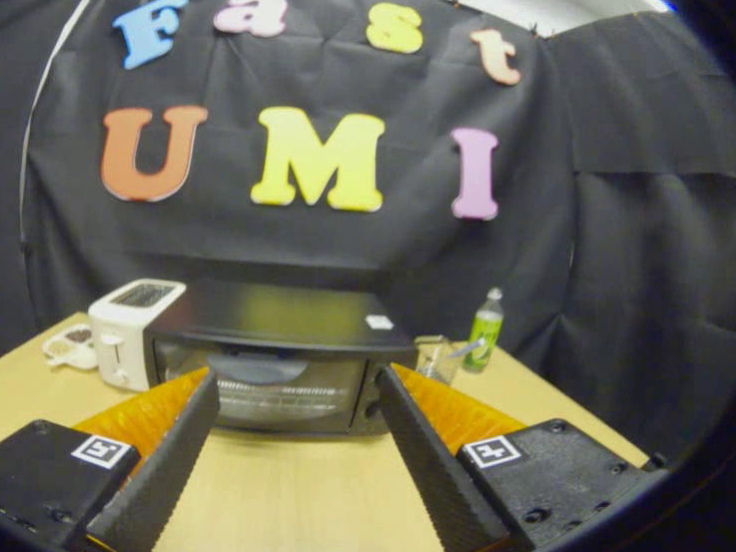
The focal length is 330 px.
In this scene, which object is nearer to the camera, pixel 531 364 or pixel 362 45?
pixel 362 45

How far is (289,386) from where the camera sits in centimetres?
33.8

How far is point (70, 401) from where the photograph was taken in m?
0.294

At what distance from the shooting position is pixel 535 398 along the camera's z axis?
0.525m

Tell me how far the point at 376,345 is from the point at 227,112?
79.0cm

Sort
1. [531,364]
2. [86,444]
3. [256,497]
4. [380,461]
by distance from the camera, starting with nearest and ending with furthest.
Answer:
[86,444]
[256,497]
[380,461]
[531,364]

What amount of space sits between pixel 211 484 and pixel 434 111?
1.076 meters

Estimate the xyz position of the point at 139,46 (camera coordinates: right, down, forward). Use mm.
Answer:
(-670, -839, 579)

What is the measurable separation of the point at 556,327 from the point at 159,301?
1164 millimetres

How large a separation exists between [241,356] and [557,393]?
59.6 centimetres

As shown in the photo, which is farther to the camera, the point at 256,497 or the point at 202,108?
the point at 202,108

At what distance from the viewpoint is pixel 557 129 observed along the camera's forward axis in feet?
2.993

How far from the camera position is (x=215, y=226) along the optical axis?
0.729 m

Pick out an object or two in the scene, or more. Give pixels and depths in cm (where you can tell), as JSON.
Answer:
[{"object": "small white dish", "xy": [73, 348], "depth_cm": 39.6}, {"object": "white slot toaster", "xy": [130, 333], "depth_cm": 34.0}, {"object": "green plastic bottle", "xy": [484, 330], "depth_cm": 60.2}, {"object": "black toaster oven", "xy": [280, 353], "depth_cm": 31.6}, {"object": "clear glass cup", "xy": [434, 358]}, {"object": "pale wooden bench", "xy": [285, 503]}]

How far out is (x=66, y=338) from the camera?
41.3cm

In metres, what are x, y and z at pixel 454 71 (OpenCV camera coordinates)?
(0.326, -0.741, 0.841)

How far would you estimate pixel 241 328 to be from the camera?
338mm

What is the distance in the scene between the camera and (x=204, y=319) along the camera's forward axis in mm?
345
